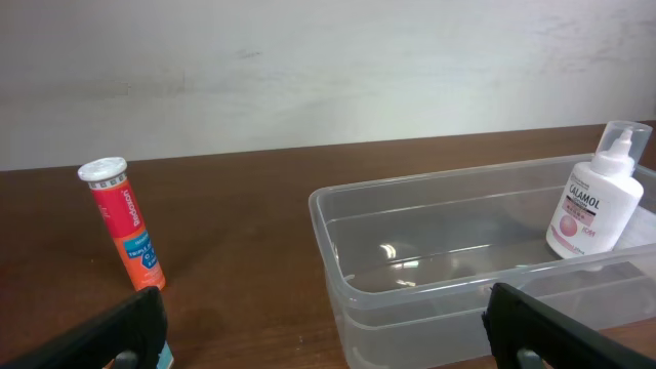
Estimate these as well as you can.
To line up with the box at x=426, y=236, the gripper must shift right.
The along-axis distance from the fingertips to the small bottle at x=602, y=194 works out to 8 in.
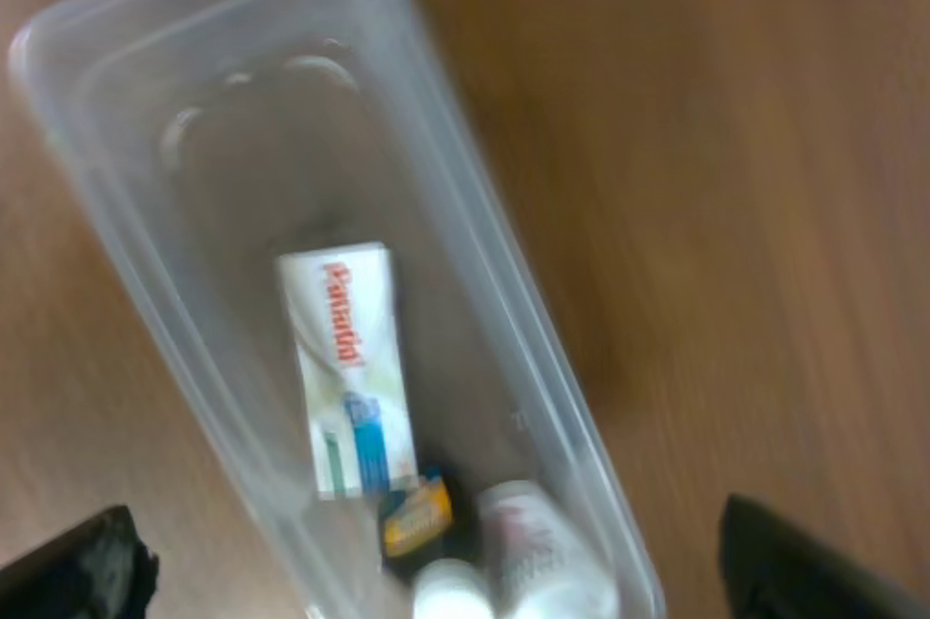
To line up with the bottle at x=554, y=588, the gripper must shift right.
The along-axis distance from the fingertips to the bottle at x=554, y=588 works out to 4 in.
